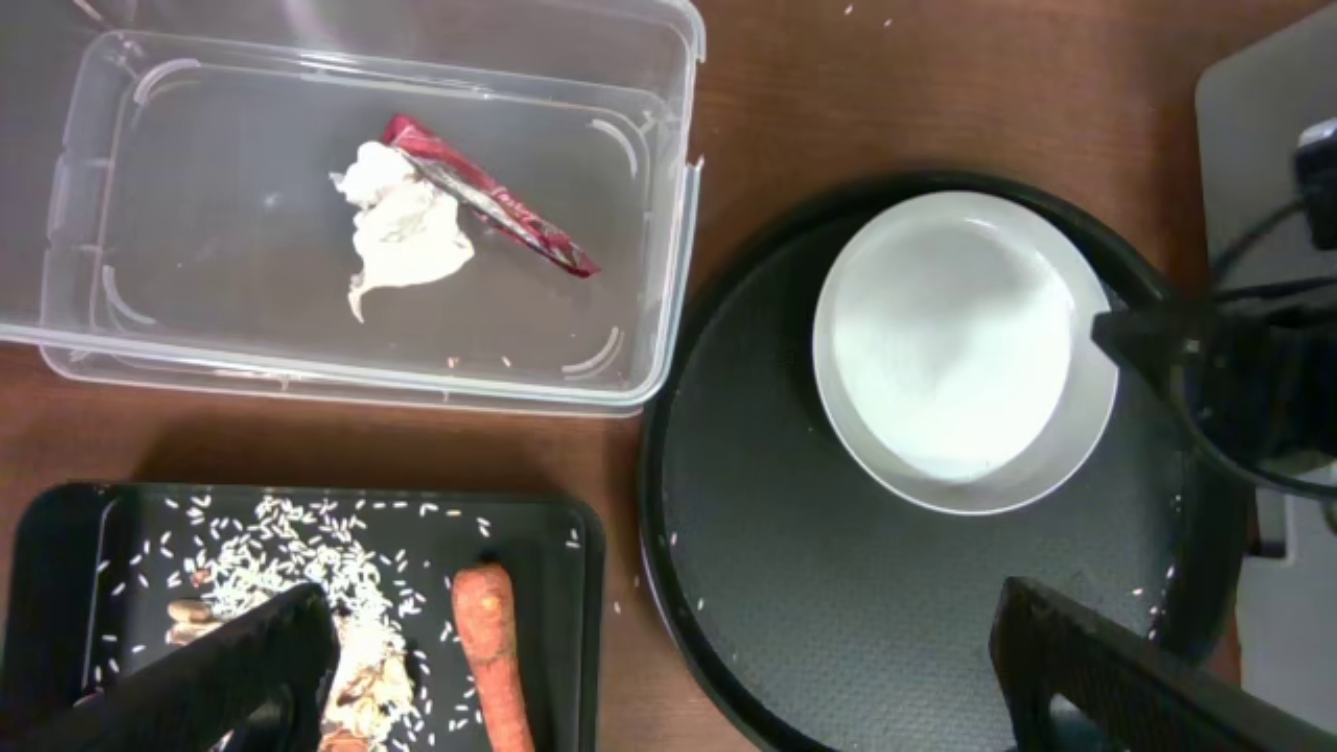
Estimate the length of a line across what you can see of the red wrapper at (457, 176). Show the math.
Physical size ≈ 13.1 cm
Endpoints: (388, 123), (585, 274)
Size in the image = √((585 − 388)² + (274 − 123)²) = 248 px
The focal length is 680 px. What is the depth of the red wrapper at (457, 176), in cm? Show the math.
Depth = focal length × physical size / size in the image = 680 × 13.1 / 248 = 35.9 cm
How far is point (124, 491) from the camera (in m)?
0.344
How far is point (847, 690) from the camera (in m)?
0.383
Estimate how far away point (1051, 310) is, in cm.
41.2
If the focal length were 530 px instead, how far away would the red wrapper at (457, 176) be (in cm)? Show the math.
Depth = focal length × physical size / size in the image = 530 × 13.1 / 248 = 28.0 cm
